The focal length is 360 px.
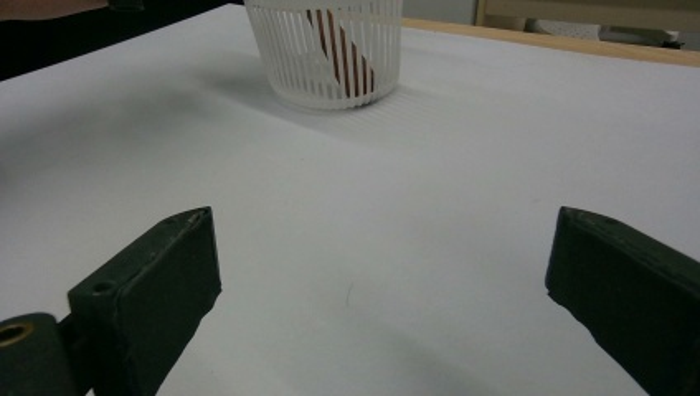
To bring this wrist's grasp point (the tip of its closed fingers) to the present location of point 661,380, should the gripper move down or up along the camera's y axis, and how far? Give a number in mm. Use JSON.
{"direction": "down", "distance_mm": 25}

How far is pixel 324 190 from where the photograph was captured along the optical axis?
9.02 inches

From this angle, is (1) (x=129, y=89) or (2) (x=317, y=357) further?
(1) (x=129, y=89)

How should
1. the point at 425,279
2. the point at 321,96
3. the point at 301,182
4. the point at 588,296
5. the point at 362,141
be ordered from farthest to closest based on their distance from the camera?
the point at 321,96
the point at 362,141
the point at 301,182
the point at 425,279
the point at 588,296

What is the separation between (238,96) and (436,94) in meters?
0.186

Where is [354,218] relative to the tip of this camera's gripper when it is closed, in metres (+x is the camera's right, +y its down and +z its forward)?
(-0.006, 0.006, 0.096)

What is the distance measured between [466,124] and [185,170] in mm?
211

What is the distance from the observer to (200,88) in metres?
0.371

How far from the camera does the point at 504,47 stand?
0.372 meters

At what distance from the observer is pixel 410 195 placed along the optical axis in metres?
0.218

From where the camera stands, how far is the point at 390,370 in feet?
0.468

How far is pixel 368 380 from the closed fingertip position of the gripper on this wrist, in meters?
0.071

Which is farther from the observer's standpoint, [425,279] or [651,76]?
[651,76]

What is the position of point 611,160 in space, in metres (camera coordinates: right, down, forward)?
(0.164, -0.023, 0.222)

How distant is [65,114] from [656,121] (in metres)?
0.510

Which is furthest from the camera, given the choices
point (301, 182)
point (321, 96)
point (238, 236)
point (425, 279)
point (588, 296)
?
point (321, 96)

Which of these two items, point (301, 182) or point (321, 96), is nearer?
point (301, 182)

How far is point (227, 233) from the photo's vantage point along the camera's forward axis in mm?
210

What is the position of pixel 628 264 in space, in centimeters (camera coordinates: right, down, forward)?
(5.2, 1.3, 6.6)

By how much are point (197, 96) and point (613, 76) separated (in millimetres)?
379

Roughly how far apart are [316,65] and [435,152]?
0.112 meters

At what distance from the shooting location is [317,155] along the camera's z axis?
0.259 metres

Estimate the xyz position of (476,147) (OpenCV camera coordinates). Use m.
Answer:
(0.087, -0.034, 0.246)

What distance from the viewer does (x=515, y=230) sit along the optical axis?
0.189 m

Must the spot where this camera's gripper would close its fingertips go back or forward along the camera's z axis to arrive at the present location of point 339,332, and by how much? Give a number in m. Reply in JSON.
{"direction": "forward", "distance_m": 0.044}

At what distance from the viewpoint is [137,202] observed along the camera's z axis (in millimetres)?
240

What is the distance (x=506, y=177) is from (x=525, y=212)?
0.031 meters
